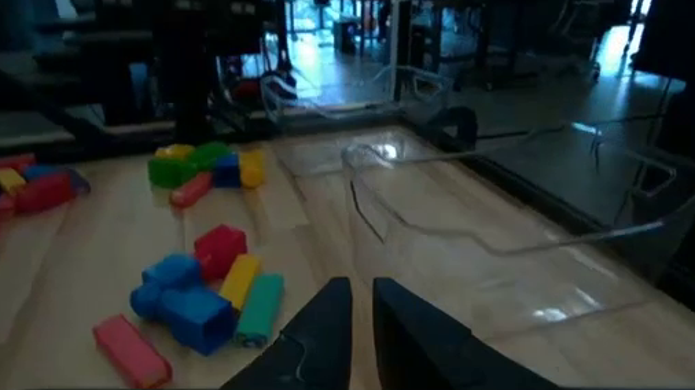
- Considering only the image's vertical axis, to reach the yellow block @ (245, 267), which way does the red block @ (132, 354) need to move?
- Up.
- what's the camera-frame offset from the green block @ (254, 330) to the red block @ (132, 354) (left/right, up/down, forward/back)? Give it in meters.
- 0.082 m left / 0.013 m down / 0.020 m back.
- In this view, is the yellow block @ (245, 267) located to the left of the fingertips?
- Yes.
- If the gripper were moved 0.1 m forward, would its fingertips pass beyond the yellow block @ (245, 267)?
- No.
